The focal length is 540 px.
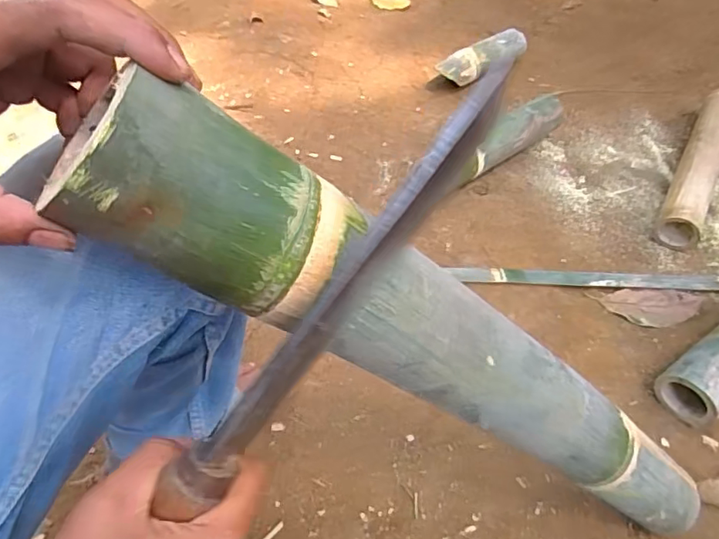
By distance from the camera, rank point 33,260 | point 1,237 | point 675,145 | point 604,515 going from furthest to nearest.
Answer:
point 675,145, point 604,515, point 33,260, point 1,237

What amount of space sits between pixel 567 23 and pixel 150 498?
5.564ft

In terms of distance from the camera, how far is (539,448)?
0.39 meters

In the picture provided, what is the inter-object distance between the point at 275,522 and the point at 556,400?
0.37m

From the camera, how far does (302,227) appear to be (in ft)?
0.78

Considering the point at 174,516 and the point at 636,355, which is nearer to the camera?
the point at 174,516

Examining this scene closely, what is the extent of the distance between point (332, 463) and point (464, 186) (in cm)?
58.3

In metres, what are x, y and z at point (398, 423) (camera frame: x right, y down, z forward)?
(0.049, 0.192, 0.675)

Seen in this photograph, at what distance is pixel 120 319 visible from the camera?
0.29 metres

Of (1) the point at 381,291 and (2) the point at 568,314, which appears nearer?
(1) the point at 381,291

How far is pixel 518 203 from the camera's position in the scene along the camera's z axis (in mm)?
996

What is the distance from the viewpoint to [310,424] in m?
0.68

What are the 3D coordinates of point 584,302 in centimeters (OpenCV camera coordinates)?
(34.8, 5.1, 83.5)

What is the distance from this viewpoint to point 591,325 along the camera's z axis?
80.8 centimetres

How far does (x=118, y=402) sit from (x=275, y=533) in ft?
1.04

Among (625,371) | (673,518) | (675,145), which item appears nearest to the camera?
(673,518)

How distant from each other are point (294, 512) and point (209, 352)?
1.033ft

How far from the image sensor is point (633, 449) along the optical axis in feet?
1.50

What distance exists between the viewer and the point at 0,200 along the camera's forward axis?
0.21 metres

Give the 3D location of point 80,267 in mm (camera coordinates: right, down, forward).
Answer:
(-140, -1, 270)

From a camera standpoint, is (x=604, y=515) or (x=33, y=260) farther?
(x=604, y=515)

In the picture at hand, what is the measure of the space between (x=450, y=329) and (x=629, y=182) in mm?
912

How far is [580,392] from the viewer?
0.41m
